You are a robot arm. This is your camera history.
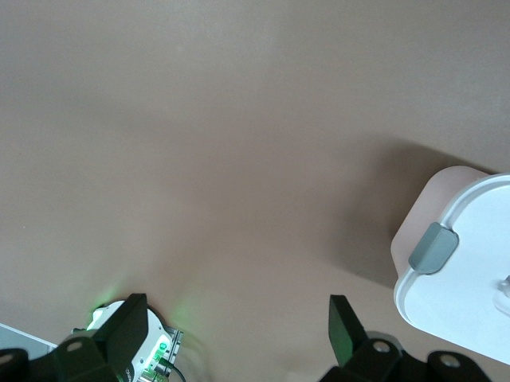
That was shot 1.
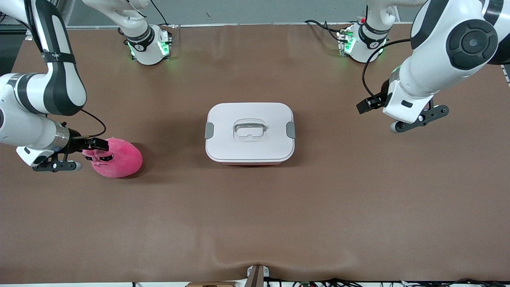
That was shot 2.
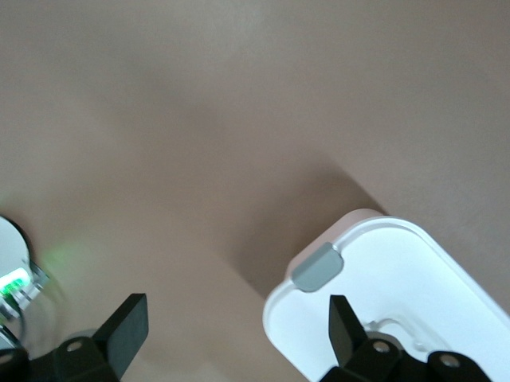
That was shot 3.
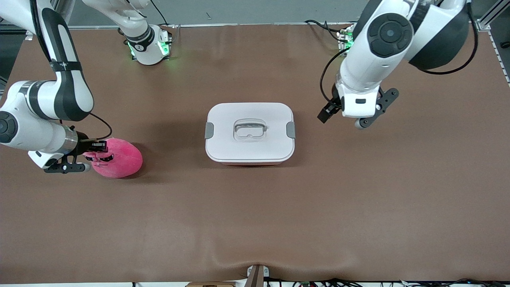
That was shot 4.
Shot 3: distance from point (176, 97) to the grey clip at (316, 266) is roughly 34.2 cm
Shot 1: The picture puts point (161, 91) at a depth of 50.9 cm.
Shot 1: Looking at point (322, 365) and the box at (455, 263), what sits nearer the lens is the box at (455, 263).
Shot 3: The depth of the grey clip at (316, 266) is 36.0 cm.
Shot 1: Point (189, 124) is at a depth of 52.2 cm.
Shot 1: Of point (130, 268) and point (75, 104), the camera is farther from point (130, 268).
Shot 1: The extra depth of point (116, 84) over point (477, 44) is 9.1 cm.
